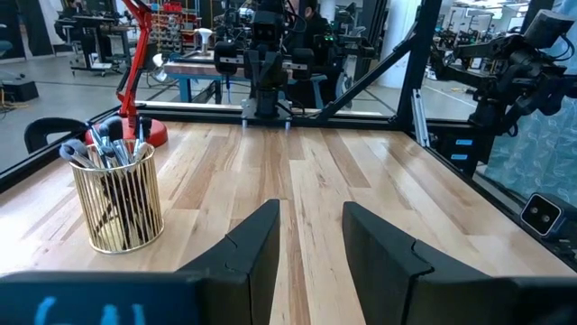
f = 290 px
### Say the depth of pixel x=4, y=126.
273.9 centimetres, roughly.

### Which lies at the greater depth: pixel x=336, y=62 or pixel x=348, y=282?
pixel x=336, y=62

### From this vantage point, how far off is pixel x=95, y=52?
I'd estimate 480.3 centimetres.

